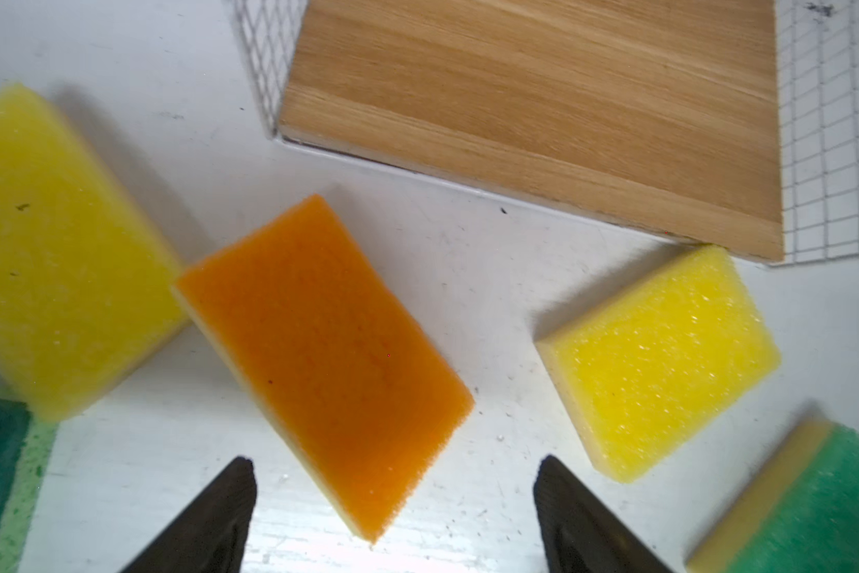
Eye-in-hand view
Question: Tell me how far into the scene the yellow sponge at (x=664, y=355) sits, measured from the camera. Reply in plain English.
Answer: The camera is separated from the yellow sponge at (x=664, y=355) by 17 cm.

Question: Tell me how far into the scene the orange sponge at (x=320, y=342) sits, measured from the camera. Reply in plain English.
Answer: The camera is separated from the orange sponge at (x=320, y=342) by 14 cm.

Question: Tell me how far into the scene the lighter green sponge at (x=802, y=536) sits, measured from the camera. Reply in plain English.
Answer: The camera is separated from the lighter green sponge at (x=802, y=536) by 17 cm.

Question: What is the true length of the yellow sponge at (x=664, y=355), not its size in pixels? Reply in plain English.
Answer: At its longest, the yellow sponge at (x=664, y=355) measures roughly 12 cm.

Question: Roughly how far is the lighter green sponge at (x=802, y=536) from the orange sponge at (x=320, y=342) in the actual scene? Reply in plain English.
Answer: distance from the lighter green sponge at (x=802, y=536) to the orange sponge at (x=320, y=342) is roughly 25 cm

